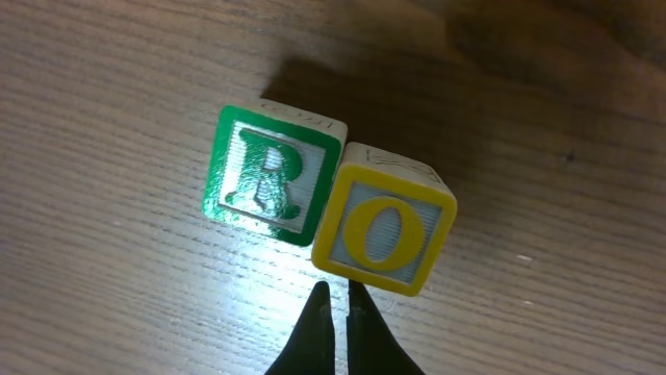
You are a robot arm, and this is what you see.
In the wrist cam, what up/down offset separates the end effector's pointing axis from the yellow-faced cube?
A correction of 32 mm up.
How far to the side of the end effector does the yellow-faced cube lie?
14 mm right.
